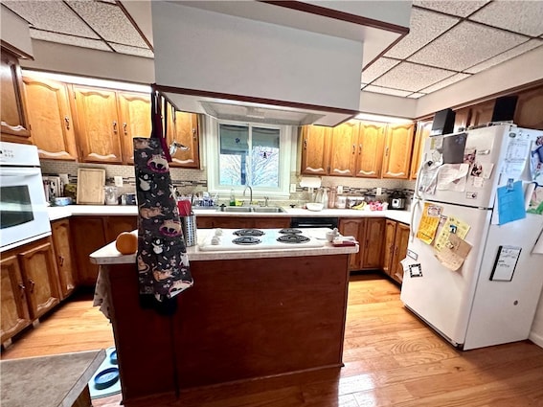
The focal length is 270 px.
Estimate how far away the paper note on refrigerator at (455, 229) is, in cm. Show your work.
Opposite edges: (452, 216), (439, 251)
True span ≈ 30.2 cm
Span in the image = √((452 - 439)² + (251 - 216)²) = 37 px
Distance from the camera = focal length × true span / span in the image = 270 × 30.2 / 37 = 220.4 cm
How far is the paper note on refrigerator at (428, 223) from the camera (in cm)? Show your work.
Opposite edges: (434, 204), (423, 242)
True span ≈ 36.6 cm
Span in the image = √((434 - 423)² + (242 - 204)²) = 40 px
Distance from the camera = focal length × true span / span in the image = 270 × 36.6 / 40 = 247.1 cm
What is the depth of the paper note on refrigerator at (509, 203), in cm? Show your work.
Opposite edges: (511, 182), (511, 222)
True span ≈ 28.6 cm
Span in the image = 222 - 182 = 40 px
Distance from the camera = focal length × true span / span in the image = 270 × 28.6 / 40 = 193.1 cm
